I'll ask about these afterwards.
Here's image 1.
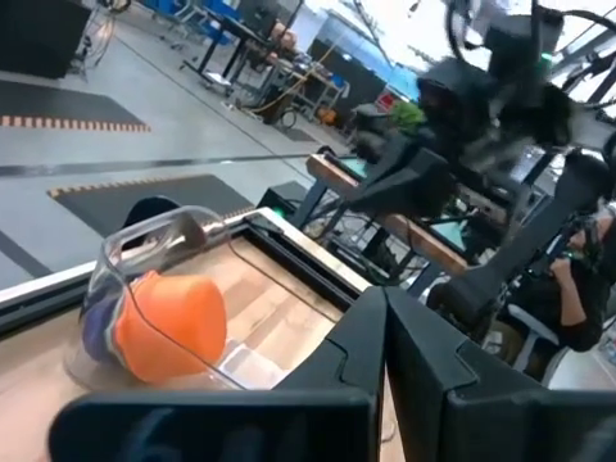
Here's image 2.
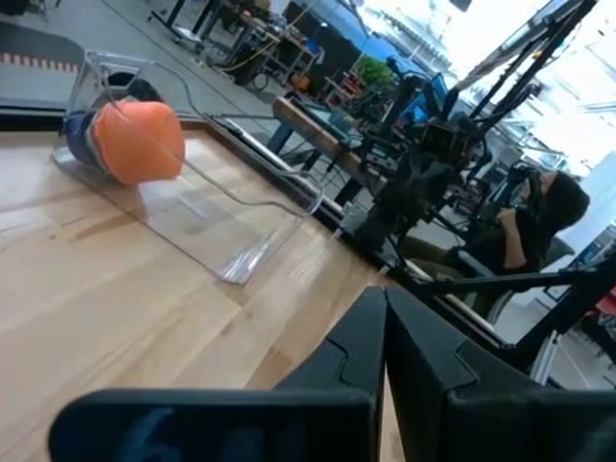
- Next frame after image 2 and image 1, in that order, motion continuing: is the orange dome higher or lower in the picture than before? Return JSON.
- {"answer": "lower"}
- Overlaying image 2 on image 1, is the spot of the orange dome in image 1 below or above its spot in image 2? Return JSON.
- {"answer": "below"}
